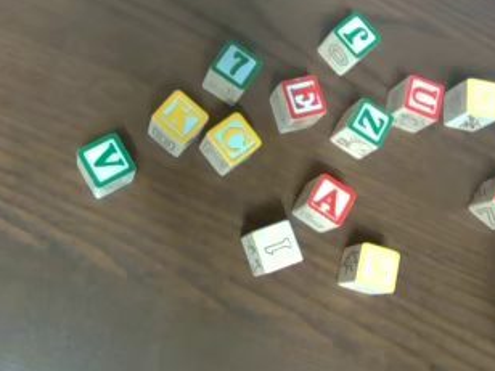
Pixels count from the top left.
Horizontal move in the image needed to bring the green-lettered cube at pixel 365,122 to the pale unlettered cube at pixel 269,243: left.
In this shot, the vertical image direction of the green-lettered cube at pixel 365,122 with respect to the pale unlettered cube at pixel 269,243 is up.
